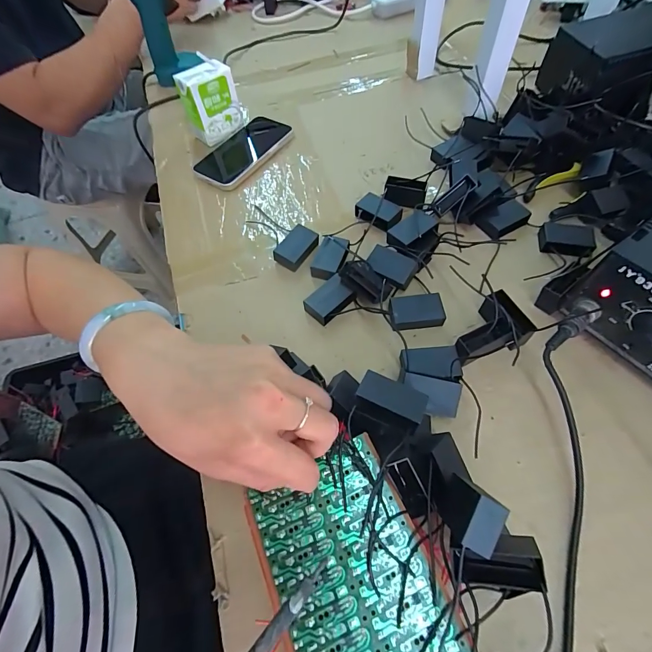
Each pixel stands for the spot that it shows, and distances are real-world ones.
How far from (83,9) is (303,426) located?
1133 millimetres

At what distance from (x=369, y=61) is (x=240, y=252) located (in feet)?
1.540

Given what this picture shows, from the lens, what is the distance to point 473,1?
75.2cm

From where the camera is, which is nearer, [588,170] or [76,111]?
[588,170]

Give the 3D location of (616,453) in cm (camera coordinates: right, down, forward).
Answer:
(22.6, 9.8, 28.9)

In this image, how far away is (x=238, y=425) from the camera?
0.188m

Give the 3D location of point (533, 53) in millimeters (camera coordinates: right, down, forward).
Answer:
(365, -482, 614)

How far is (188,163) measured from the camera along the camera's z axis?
49.5 cm

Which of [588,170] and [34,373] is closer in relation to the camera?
[588,170]

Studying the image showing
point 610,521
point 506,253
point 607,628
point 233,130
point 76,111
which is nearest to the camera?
point 607,628

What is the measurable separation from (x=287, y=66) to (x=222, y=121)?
22.1 centimetres

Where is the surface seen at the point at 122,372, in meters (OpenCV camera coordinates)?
(-0.122, 0.027, 0.220)

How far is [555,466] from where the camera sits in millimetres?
289

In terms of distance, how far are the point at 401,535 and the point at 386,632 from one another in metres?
0.049

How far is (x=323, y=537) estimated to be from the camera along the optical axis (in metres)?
0.244

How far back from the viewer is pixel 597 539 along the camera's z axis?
264mm

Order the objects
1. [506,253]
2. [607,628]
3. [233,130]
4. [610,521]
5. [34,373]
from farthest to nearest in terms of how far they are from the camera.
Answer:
[34,373]
[233,130]
[506,253]
[610,521]
[607,628]

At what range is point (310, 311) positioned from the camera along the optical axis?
35.6 cm

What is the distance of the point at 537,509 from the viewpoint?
0.273 m

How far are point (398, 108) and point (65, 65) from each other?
56.5 cm

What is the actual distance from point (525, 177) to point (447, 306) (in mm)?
240

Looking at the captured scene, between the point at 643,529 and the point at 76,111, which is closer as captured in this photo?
the point at 643,529

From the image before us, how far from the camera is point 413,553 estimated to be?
0.237m
